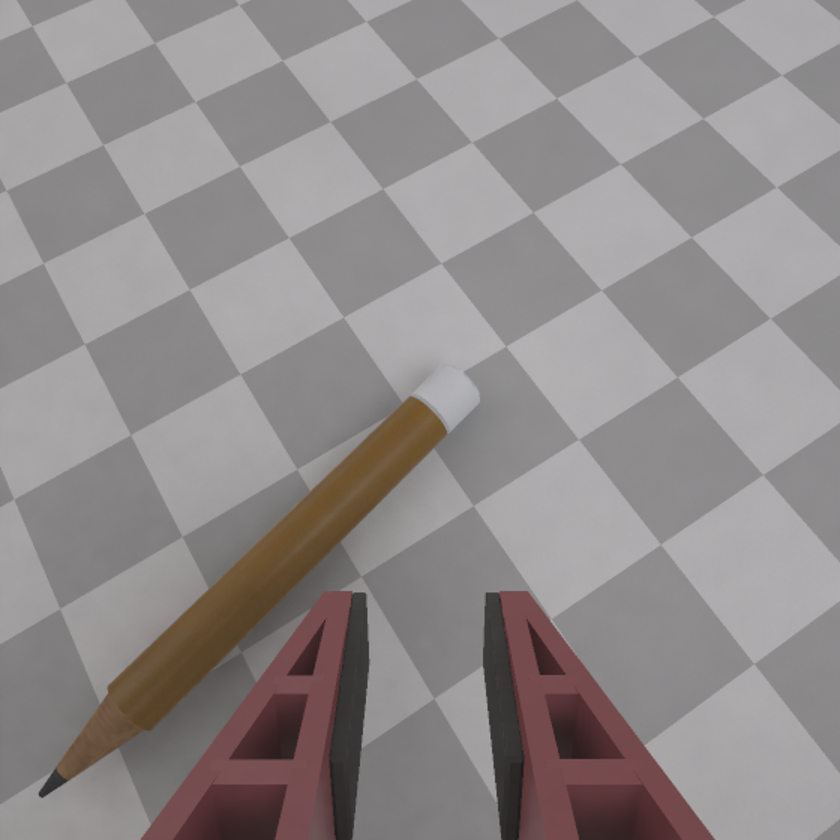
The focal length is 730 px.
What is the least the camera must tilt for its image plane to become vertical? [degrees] 67
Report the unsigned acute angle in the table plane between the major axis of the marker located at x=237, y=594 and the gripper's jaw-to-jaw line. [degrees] 46
